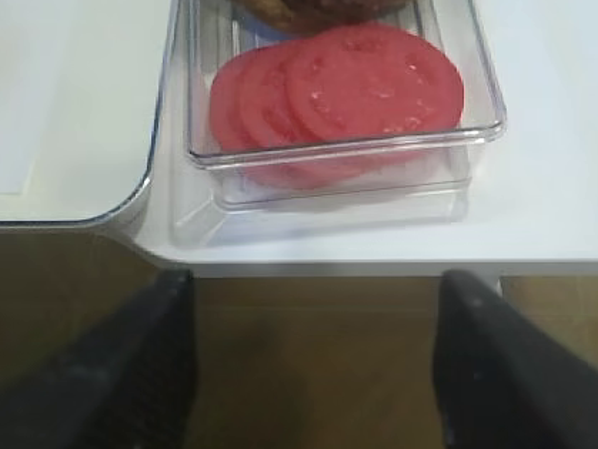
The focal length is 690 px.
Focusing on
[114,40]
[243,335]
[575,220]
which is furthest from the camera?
[243,335]

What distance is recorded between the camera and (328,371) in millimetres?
1099

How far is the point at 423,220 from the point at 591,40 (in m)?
0.139

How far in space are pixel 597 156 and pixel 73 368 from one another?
11.64 inches

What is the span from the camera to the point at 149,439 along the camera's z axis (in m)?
0.096

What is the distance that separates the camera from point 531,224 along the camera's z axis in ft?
1.020

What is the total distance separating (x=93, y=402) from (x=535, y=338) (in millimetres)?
55

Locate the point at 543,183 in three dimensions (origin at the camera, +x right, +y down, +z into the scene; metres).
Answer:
(0.113, -0.019, 0.320)

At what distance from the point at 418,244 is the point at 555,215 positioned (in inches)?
2.49

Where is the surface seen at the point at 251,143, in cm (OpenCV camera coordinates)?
(-2.1, -3.7, 31.3)

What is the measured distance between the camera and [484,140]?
0.279 metres

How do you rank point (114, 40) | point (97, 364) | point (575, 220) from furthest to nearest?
point (114, 40) → point (575, 220) → point (97, 364)

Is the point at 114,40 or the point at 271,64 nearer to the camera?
the point at 271,64

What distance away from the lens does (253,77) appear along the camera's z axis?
0.329 metres

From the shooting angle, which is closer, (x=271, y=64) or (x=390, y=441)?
(x=271, y=64)

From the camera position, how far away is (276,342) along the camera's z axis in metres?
1.125

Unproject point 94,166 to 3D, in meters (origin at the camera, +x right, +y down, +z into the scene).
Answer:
(-0.098, -0.028, 0.336)

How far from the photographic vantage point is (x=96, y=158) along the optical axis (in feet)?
1.108

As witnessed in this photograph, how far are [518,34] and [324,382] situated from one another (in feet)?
2.667

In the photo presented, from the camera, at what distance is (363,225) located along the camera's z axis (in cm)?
31.7

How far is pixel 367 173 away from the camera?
0.309 m

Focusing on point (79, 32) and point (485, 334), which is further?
point (79, 32)

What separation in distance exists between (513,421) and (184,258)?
0.246m
